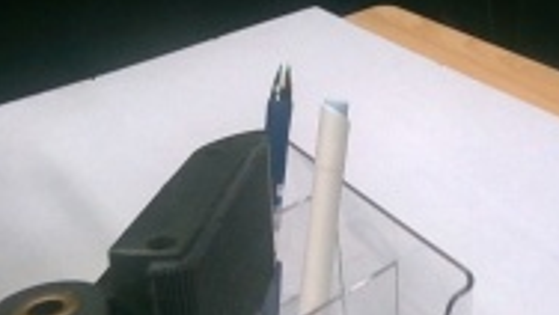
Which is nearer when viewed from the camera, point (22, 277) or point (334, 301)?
point (334, 301)

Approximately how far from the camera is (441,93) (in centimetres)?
52.4

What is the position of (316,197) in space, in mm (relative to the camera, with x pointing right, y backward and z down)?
(16, -263, 16)

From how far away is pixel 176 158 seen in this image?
486mm

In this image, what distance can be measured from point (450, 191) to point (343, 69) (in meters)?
0.201

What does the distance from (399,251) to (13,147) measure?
0.370 meters

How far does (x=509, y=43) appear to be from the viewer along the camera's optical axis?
64.89 inches

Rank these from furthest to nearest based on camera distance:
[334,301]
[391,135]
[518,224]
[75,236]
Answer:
[391,135]
[75,236]
[518,224]
[334,301]

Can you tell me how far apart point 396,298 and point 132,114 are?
1.128ft

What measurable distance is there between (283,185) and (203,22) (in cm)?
88.3

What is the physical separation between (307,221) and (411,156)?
19.4 centimetres

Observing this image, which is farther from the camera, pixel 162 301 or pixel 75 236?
pixel 75 236

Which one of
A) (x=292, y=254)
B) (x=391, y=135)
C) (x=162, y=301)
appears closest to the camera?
(x=162, y=301)

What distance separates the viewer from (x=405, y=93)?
1.739 feet

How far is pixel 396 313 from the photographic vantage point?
262 millimetres

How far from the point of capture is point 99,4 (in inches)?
40.10

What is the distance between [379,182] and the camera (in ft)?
1.419

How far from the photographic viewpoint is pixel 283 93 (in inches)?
11.50

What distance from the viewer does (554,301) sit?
0.327 metres

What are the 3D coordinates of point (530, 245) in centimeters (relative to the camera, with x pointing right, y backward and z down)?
(14.8, -36.4, 5.2)

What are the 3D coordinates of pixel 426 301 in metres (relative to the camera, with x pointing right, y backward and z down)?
(0.056, -0.240, 0.055)

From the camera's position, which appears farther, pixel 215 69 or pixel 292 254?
pixel 215 69

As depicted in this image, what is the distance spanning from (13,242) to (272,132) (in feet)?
0.712
